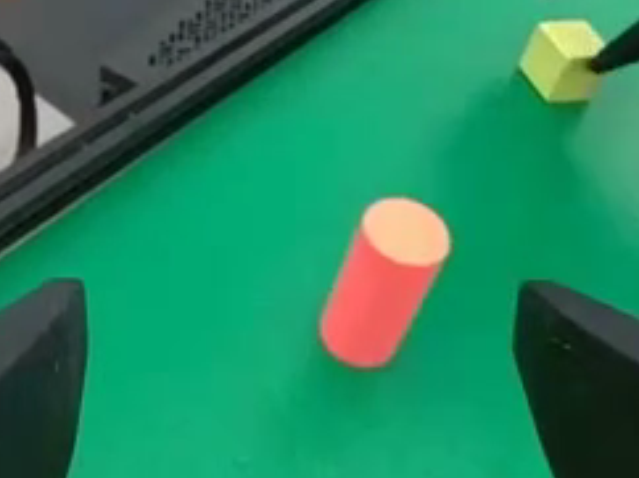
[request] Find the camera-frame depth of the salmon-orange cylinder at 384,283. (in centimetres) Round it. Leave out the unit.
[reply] 28
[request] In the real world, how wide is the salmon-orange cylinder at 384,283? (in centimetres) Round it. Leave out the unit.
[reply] 3
